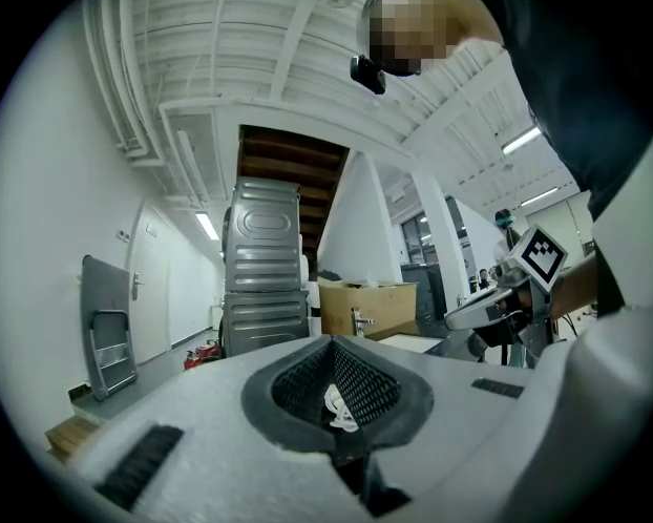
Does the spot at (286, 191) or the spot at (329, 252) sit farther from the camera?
spot at (329, 252)
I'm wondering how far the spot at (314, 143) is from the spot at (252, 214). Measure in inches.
53.5
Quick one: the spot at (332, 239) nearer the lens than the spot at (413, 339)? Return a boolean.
False
